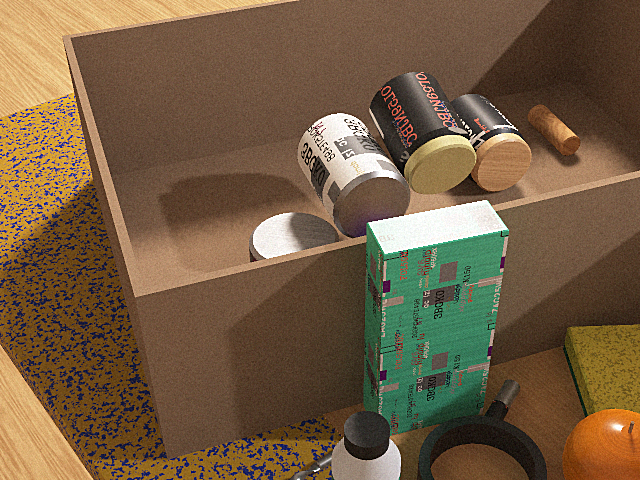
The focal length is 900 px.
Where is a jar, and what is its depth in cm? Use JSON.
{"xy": [422, 133], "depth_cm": 78.4}
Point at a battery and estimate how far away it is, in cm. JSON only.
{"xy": [503, 400], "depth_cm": 71.1}
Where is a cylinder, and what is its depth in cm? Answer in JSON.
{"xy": [554, 130], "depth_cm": 99.8}
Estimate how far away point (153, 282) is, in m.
0.846
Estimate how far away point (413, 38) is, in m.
1.008
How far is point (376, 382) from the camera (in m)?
0.669
